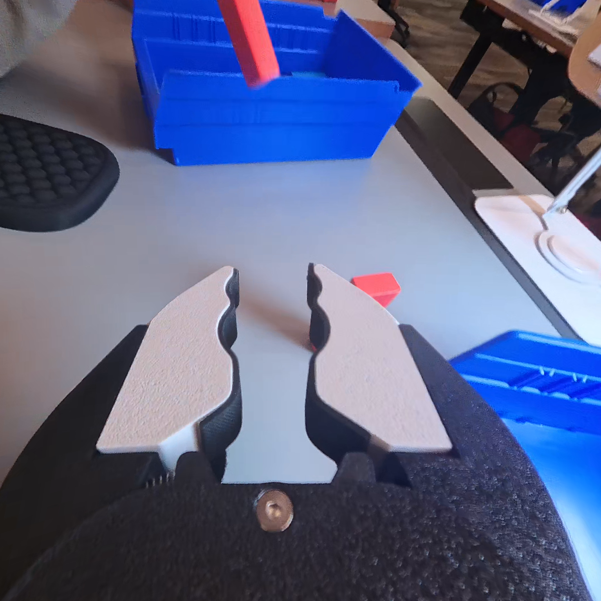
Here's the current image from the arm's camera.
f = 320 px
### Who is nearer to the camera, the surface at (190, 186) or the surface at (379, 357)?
the surface at (379, 357)

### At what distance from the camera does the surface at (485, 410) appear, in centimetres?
about 7.4 centimetres

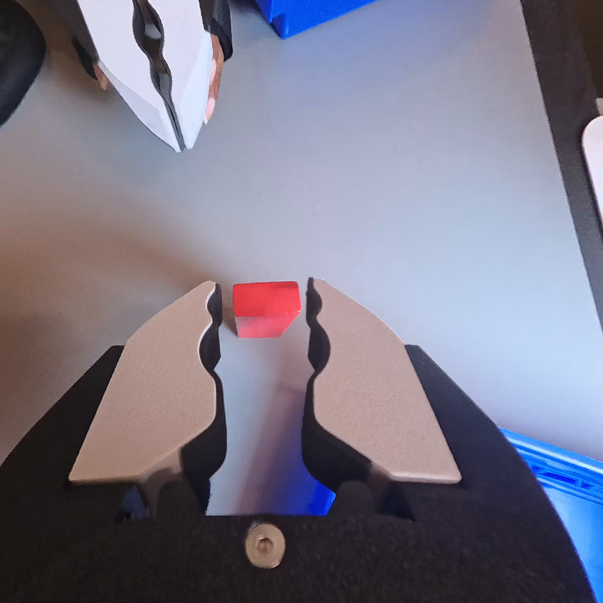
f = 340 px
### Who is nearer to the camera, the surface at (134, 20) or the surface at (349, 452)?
the surface at (349, 452)

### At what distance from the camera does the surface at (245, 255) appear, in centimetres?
about 24.4 centimetres

